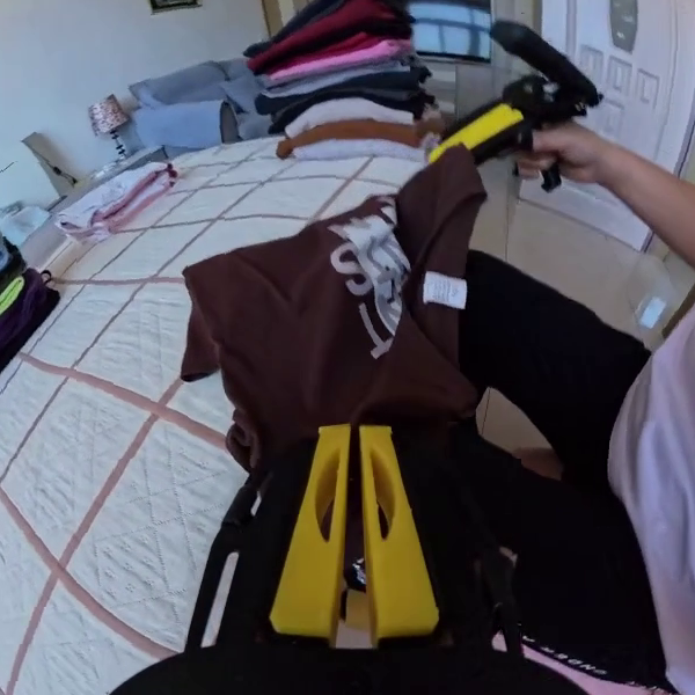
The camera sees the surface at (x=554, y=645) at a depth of 18.0 cm.
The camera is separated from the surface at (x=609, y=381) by 37.1 cm.
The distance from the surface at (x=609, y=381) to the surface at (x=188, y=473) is 54.2 cm.
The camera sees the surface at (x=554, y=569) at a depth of 21.4 cm.
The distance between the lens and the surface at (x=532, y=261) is 174.1 cm.
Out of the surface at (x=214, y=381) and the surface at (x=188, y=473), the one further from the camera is the surface at (x=214, y=381).
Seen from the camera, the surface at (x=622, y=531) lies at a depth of 22.7 cm.
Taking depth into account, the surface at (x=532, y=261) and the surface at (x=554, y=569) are 190.7 cm apart.
